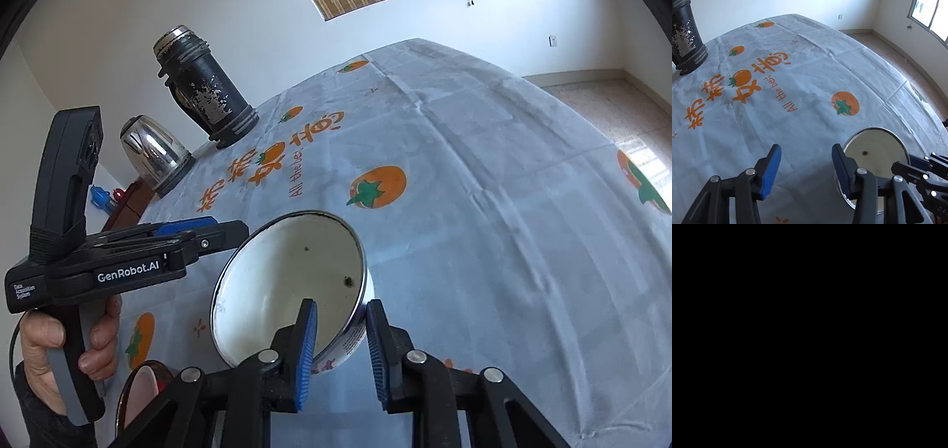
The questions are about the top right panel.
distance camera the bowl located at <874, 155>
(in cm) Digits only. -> 15.7
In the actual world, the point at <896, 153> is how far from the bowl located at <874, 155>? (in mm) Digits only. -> 34
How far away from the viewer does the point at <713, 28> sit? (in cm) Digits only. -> 93.1
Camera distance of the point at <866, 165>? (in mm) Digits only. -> 162
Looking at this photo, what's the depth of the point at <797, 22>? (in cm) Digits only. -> 44.8
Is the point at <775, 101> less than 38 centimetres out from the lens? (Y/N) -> Y
